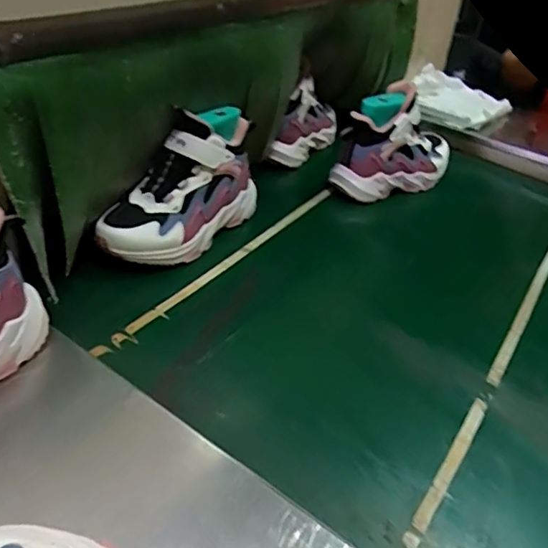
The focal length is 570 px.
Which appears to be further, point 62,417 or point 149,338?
point 149,338

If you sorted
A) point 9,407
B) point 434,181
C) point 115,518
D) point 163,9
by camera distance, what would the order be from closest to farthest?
1. point 115,518
2. point 9,407
3. point 163,9
4. point 434,181

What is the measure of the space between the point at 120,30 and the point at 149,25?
36 millimetres

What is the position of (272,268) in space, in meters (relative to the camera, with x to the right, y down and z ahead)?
(-0.002, -0.007, 0.698)

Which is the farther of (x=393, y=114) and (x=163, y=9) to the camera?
(x=393, y=114)

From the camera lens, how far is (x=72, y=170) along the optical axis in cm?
53.5

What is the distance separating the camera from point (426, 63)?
3.575ft

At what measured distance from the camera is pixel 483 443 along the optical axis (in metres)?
0.491

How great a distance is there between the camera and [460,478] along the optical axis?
1.507ft

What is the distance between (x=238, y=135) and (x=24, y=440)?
0.421 metres

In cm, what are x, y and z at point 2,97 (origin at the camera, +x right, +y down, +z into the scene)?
(-21.0, -13.6, 43.9)

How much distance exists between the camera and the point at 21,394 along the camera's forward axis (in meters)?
0.468

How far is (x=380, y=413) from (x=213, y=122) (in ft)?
1.337

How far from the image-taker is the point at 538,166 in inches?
38.76

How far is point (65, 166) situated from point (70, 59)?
97 millimetres

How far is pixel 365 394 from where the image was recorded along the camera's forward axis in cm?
71.1

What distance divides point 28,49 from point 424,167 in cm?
59.0

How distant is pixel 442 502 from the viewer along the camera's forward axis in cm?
44.0

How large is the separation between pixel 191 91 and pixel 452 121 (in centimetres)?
56.2

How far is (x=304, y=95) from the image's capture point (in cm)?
85.9

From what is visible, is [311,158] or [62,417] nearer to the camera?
[62,417]

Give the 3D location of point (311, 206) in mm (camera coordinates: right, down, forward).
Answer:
(53, -94, 798)

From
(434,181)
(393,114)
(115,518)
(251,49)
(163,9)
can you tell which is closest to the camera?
(115,518)
